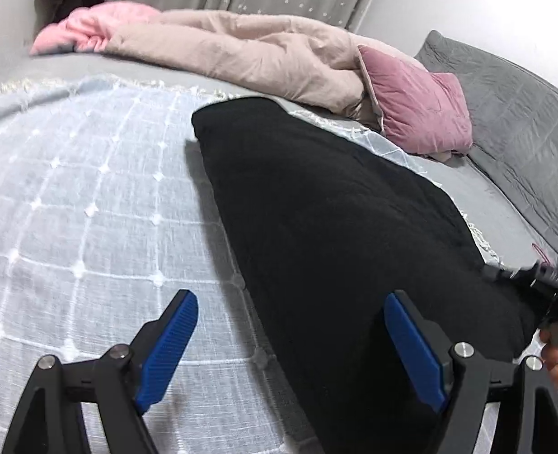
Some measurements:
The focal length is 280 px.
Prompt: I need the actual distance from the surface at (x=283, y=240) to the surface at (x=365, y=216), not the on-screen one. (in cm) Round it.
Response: around 5 cm

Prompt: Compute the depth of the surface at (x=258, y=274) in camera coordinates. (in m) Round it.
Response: around 0.17 m

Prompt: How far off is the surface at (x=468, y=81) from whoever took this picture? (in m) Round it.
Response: around 1.13 m

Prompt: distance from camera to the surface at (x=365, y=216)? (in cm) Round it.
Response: around 16 cm

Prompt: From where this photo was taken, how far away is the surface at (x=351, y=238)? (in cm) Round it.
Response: around 15 cm

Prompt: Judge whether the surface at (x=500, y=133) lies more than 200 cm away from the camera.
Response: no

